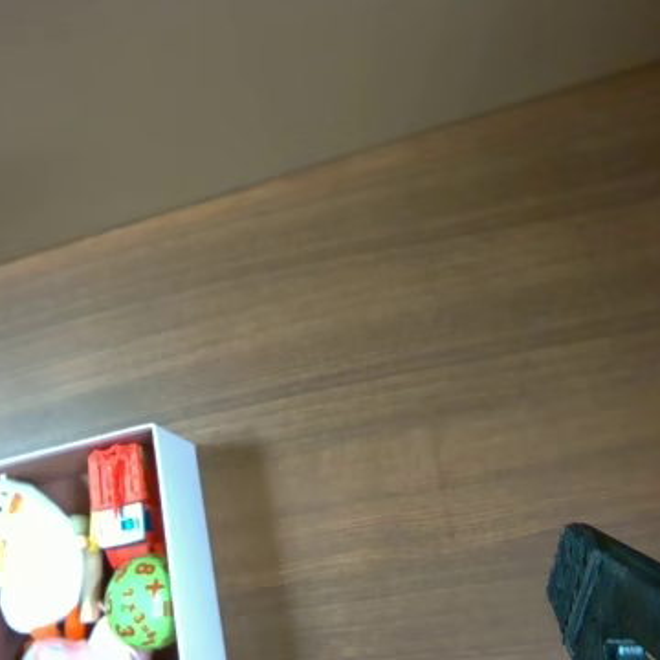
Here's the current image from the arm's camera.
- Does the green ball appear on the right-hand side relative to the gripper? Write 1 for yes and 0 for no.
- 0
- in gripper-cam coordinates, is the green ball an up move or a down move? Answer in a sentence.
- Go down to aim at the green ball.
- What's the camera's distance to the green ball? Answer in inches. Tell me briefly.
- Maybe 16.2 in.
